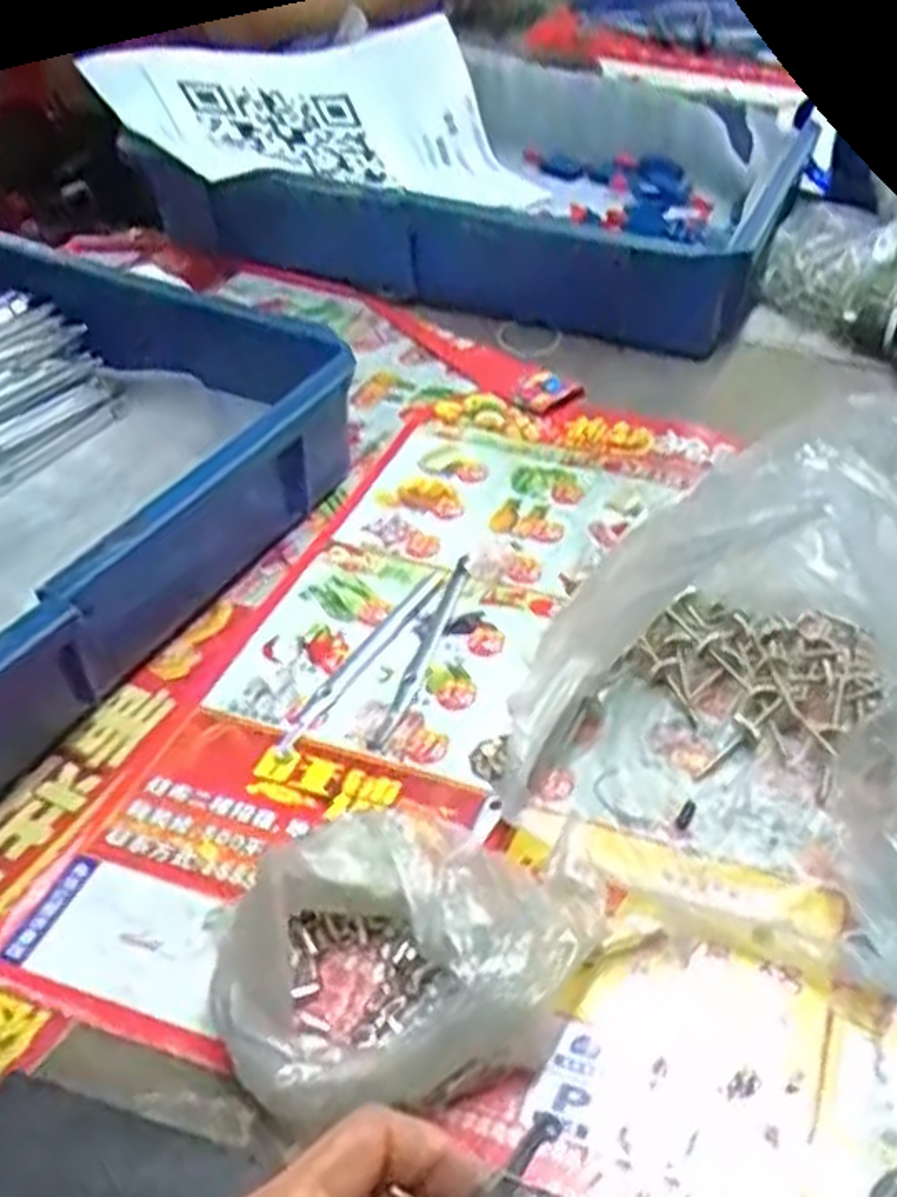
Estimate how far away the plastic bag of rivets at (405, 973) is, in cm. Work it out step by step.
Edge pixels: (218, 944), (597, 944)
Actual size ≈ 12.9 cm
Size in the image = 597 − 218 = 379 px
Focal length ≈ 1070 px
Depth = focal length × actual size / size in the image = 1070 × 12.9 / 379 = 36.4 cm
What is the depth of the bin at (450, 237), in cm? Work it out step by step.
Edge pixels: (129, 135), (759, 275)
Actual size ≈ 46.7 cm
Size in the image = √((759 − 129)² + (275 − 135)²) = 645 px
Depth = focal length × actual size / size in the image = 1070 × 46.7 / 645 = 77.5 cm
